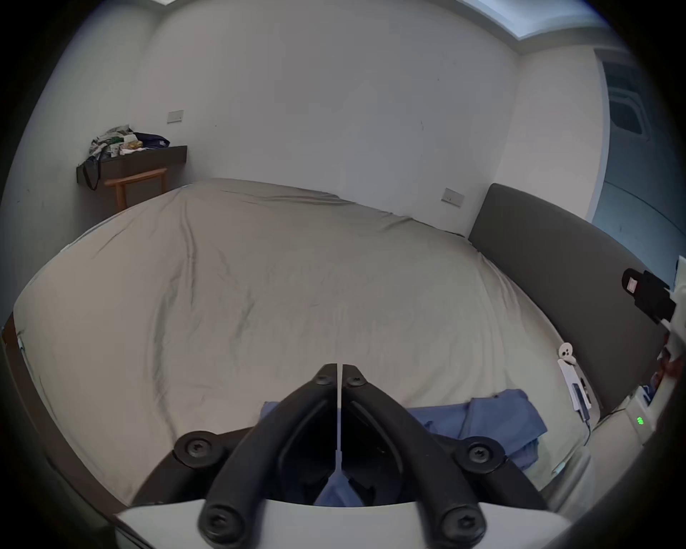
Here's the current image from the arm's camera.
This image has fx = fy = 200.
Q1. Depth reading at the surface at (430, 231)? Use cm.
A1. 121.7 centimeters.

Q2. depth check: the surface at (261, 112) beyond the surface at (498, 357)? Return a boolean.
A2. True

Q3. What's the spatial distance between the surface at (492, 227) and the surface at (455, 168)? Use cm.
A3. 48.1 centimeters.

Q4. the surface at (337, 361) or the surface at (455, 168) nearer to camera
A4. The surface at (337, 361).

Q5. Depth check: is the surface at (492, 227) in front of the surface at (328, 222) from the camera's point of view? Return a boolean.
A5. False

